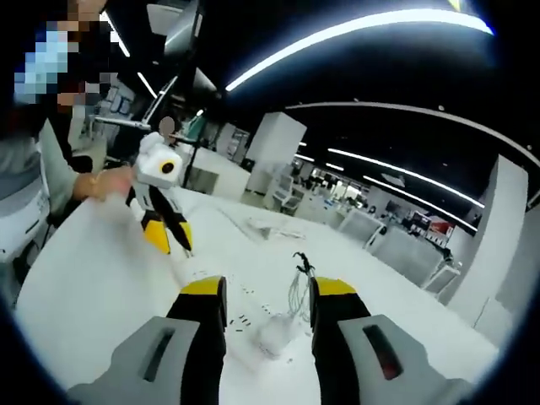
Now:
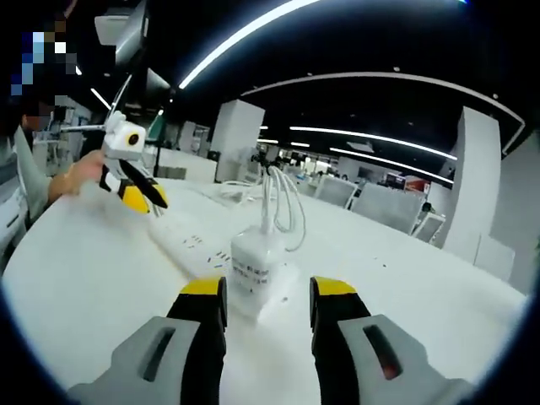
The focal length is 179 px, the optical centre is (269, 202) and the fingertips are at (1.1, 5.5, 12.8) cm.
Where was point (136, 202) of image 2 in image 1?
[158, 238]
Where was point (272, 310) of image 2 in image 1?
[277, 371]
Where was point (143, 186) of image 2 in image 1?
[169, 220]
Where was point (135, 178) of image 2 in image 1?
[162, 209]
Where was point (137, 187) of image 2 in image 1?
[163, 222]
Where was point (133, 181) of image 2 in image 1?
[159, 214]
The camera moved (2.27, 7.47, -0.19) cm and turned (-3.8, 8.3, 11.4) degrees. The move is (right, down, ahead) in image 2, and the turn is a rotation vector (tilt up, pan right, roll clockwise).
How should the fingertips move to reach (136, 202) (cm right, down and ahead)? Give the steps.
In image 1: (158, 238)
Lens distortion: too large to triangulate
Estimated depth ≈ 22.3 cm
Right of the camera ≈ -20.7 cm
Down from the camera ≈ 0.0 cm
From the fingertips = (right, down, depth) − fingertips = (-20.7, 0.0, 22.3) − (1.1, 5.5, 12.8) = (-21.8, -5.5, 9.5) cm
Is that point where the fingertips would close? no
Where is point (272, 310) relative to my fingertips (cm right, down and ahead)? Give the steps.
In image 1: (277, 371)
Lens distortion: too large to triangulate
Estimated depth ≈ 16.2 cm
Right of the camera ≈ 0.4 cm
Down from the camera ≈ 11.4 cm
From the fingertips = (right, down, depth) − fingertips = (0.4, 11.4, 16.2) − (1.1, 5.5, 12.8) = (-0.7, 5.9, 3.4) cm
Is that point where the fingertips would close? no
